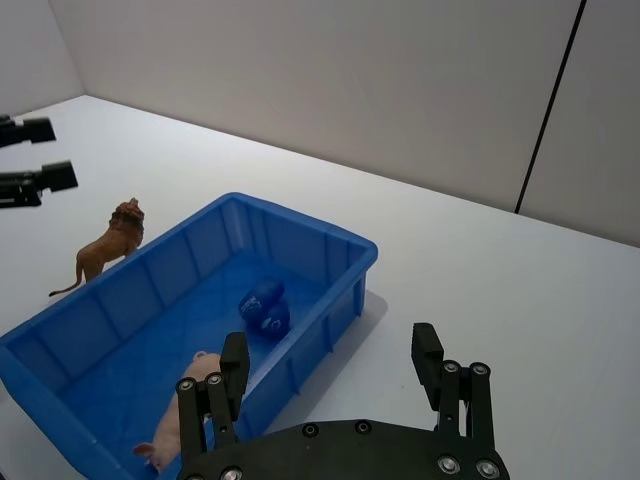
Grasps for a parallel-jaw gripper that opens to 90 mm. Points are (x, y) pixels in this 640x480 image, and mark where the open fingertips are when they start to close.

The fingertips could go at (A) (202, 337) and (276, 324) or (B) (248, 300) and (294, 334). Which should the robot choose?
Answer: B

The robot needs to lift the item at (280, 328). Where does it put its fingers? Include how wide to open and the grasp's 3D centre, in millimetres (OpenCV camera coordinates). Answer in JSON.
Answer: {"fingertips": [[229, 325], [300, 310]], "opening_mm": 65, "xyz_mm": [-48, 70, 357]}

